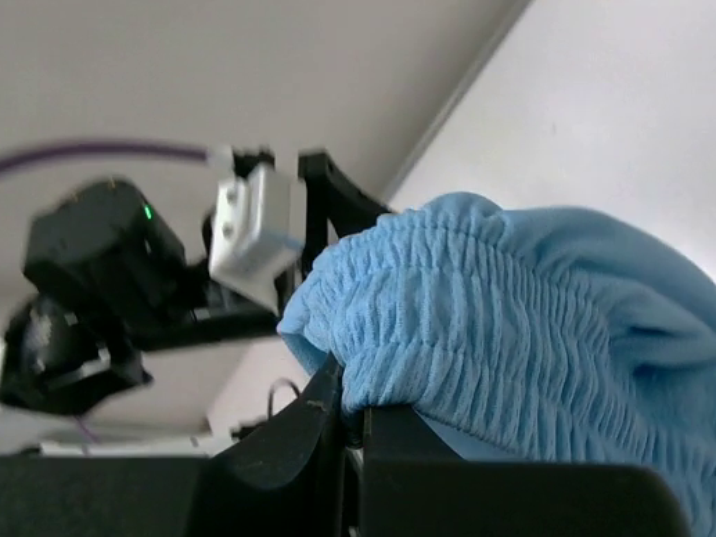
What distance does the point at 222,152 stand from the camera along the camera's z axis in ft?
0.872

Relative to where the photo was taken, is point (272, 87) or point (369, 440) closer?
point (369, 440)

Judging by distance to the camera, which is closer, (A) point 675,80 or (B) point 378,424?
(B) point 378,424

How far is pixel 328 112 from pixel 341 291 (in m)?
0.619

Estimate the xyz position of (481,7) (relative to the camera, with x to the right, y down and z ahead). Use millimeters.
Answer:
(160, -338, 707)

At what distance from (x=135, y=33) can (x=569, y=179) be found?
469 millimetres

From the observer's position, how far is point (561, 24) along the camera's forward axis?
0.602 meters

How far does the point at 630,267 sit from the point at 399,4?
0.581m

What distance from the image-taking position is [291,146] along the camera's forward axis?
72.0cm

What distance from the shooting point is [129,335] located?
0.330 meters

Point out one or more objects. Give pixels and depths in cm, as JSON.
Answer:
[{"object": "gathered waistband", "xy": [481, 321], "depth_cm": 12.1}]

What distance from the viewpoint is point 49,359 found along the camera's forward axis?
12.59 inches

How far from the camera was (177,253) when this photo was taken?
1.020 ft

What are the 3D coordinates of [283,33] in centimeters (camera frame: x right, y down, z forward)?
(-8.5, -26.9, 63.5)

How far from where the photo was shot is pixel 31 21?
536mm

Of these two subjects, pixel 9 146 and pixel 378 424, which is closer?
pixel 378 424

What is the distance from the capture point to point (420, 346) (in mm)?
113

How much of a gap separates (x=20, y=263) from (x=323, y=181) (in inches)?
20.23
